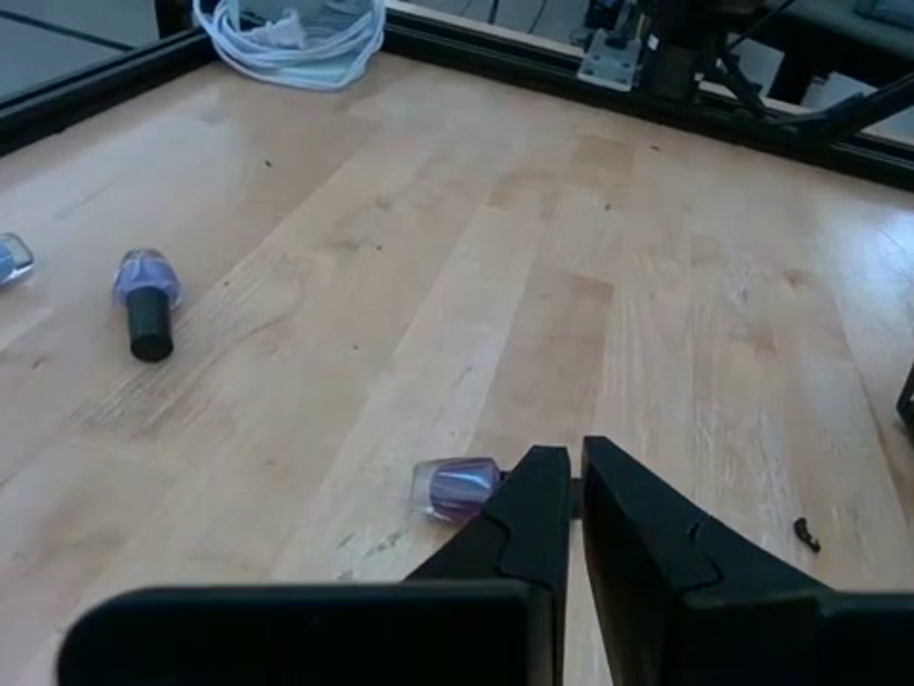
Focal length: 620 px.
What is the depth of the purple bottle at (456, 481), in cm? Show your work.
True size: about 2.2 cm
Edge pixels: (456, 458), (456, 521)
Size in the image = 521 - 458 = 63 px
Distance = focal length * true size / size in the image = 620 * 2.2 / 63 = 21.7 cm
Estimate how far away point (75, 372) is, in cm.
24.2
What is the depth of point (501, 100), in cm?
54.5
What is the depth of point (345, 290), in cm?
31.0
